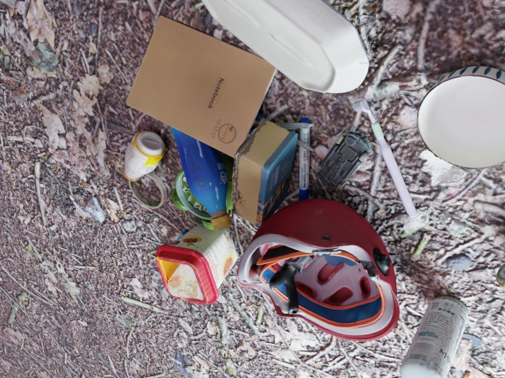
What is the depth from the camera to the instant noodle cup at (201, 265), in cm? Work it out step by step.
Opposite edges: (155, 258), (237, 258)
Real size across the line of sight ≈ 15.1 cm
Size in the image = 237 − 155 = 82 px
Focal length ≈ 570 px
Distance from the camera = focal length × real size / size in the image = 570 × 15.1 / 82 = 105.0 cm
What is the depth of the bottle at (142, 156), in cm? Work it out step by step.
Opposite edges: (156, 133), (129, 180)
Real size across the line of sight ≈ 9.9 cm
Size in the image = √((156 − 129)² + (180 − 133)²) = 54 px
Distance from the camera = focal length × real size / size in the image = 570 × 9.9 / 54 = 104.5 cm
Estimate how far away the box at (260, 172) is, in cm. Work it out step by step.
Opposite edges: (273, 122), (251, 223)
Real size across the line of sight ≈ 15.3 cm
Size in the image = √((273 − 251)² + (223 − 122)²) = 103 px
Distance from the camera = focal length × real size / size in the image = 570 × 15.3 / 103 = 84.7 cm
